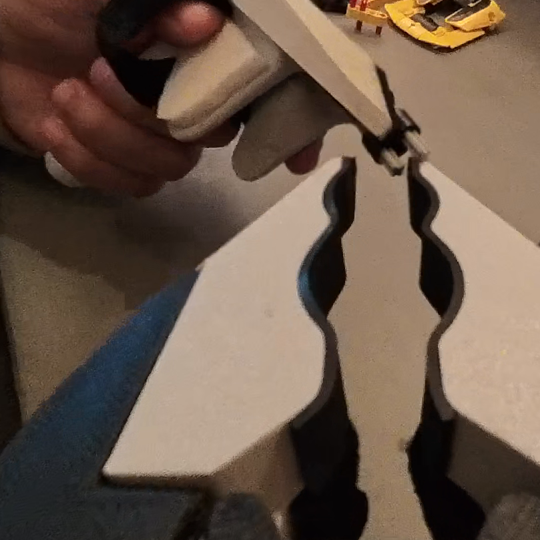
The grey table at pixel <511, 108> is how far from the camera, in m? Number only. 0.356
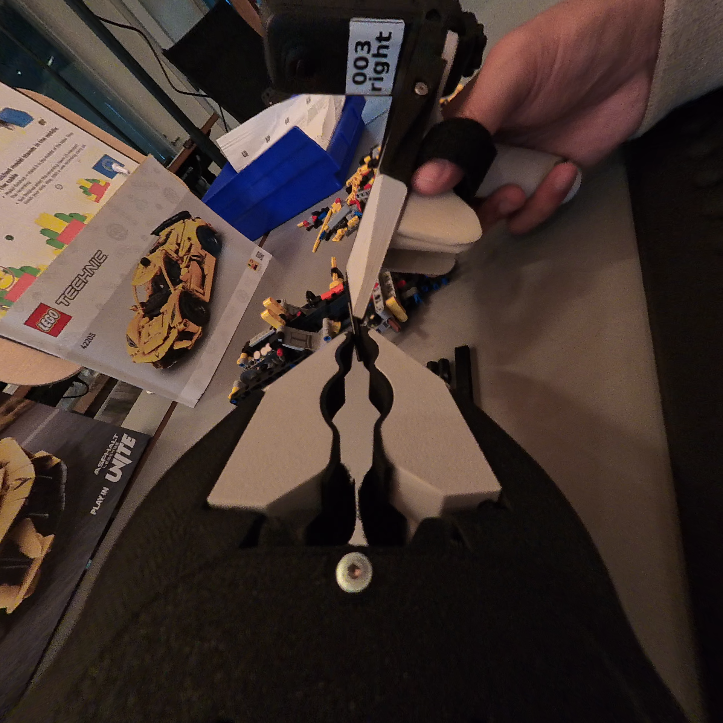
The spot at pixel <47, 507> is how far from the camera, in m? Number only. 0.330
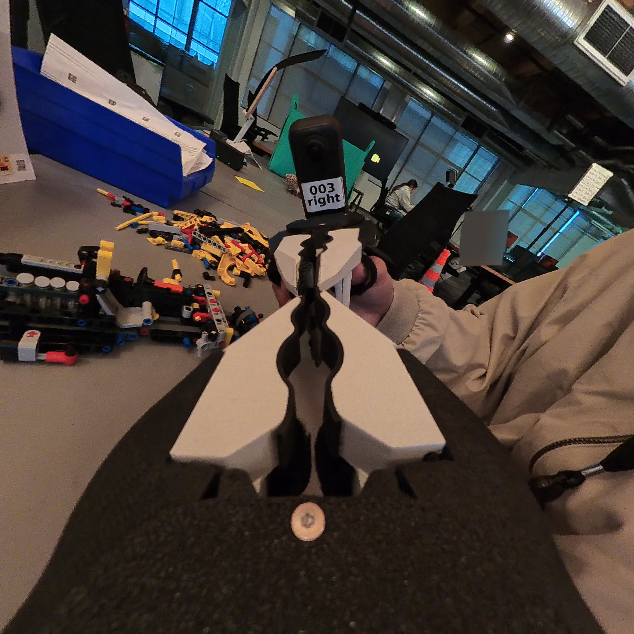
The blue bin at pixel <101, 139> is how far from the camera, in m? Number only. 0.409
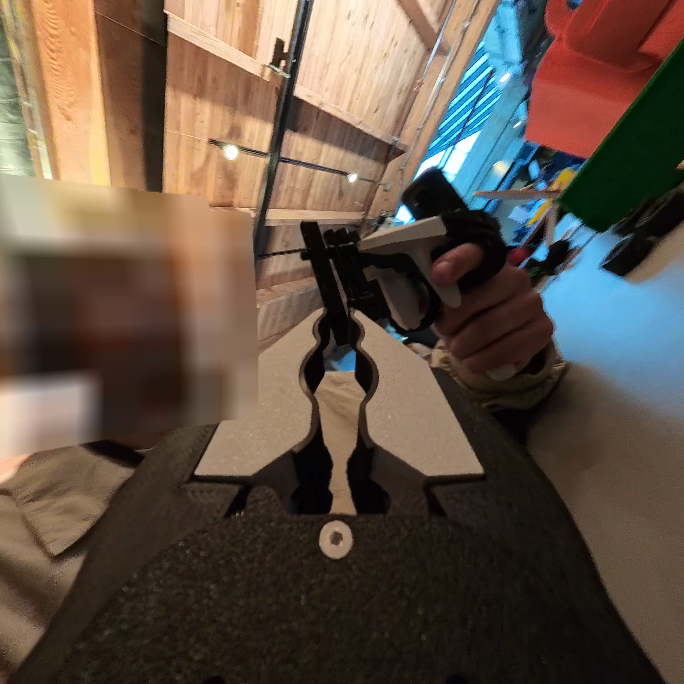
The black brick assembly at pixel <329, 281> is how far from the camera, in m? Number only. 0.150
